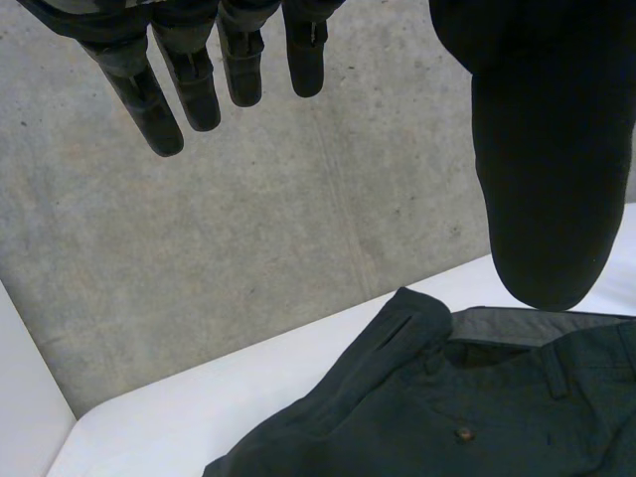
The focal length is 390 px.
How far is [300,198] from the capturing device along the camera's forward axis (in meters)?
0.70

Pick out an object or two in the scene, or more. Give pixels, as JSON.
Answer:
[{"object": "shorts", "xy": [477, 407]}]

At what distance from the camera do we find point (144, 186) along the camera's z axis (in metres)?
0.64

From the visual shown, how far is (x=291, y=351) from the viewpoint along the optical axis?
674mm

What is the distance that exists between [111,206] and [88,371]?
0.964 ft

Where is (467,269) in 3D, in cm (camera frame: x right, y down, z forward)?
(30.1, 5.7, 78.8)

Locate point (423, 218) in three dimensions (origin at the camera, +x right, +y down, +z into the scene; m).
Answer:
(0.207, -0.047, 0.772)

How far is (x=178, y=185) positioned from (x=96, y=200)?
12.8cm

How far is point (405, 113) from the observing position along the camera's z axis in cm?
71.9

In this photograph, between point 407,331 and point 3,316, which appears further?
point 3,316

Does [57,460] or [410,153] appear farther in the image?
[410,153]

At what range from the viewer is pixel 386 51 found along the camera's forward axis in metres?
0.69

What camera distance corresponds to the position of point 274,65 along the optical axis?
0.65 m

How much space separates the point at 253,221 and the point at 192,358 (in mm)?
278

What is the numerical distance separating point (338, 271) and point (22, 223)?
1.735ft

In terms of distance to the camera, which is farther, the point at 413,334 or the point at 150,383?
the point at 150,383

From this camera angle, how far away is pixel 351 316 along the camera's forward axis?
734 millimetres

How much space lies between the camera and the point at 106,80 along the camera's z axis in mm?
592
